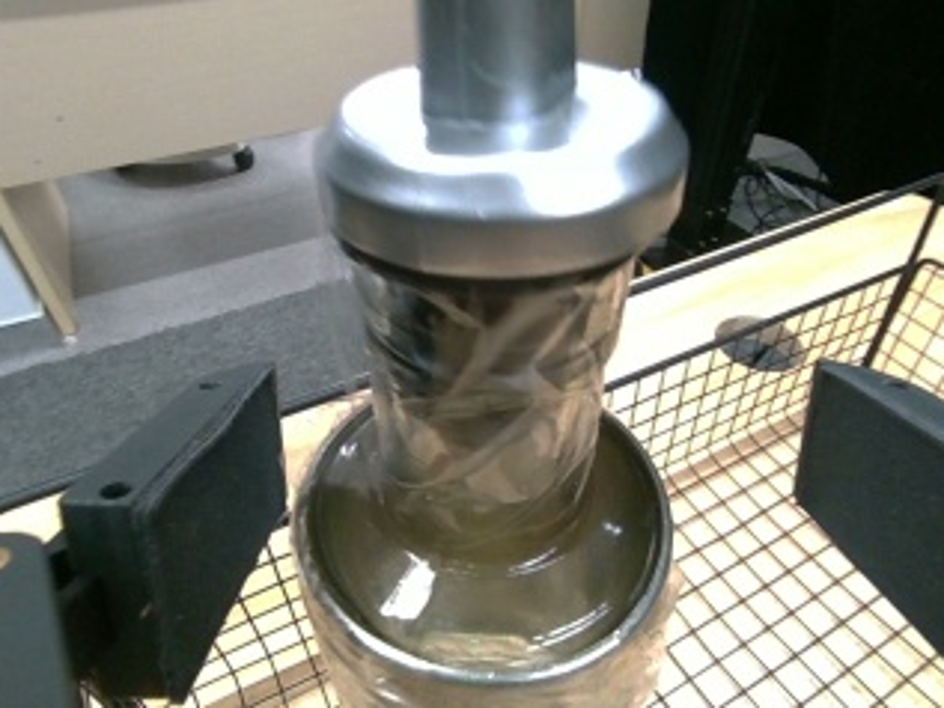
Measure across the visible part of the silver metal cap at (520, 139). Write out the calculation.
Actual size ~ 3.3 cm
Edge pixels: (323, 139), (686, 139)
Size in pixels = 686 - 323 = 363 px
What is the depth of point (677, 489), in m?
0.29
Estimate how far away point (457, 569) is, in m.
0.08
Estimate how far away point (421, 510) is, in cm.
8.1
